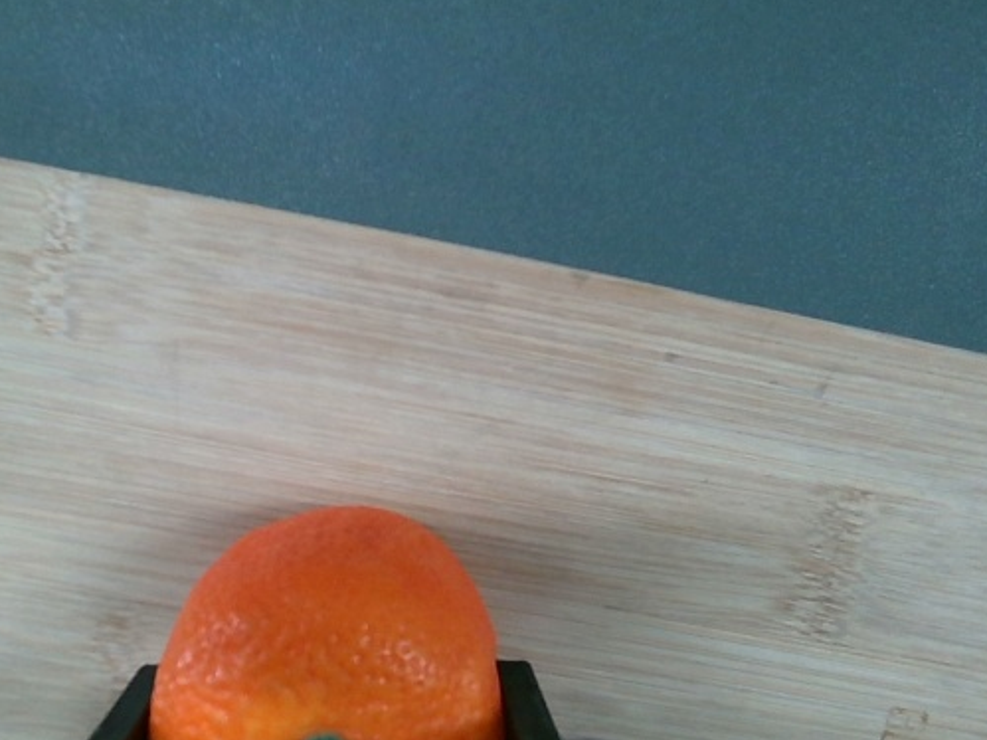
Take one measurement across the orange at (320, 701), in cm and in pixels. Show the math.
True size ≈ 6.0 cm
Edges: (153, 701), (499, 701)
Apparent size = 499 − 153 = 346 px
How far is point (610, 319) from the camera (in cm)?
16.8
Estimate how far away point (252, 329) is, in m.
0.166
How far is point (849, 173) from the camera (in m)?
0.176
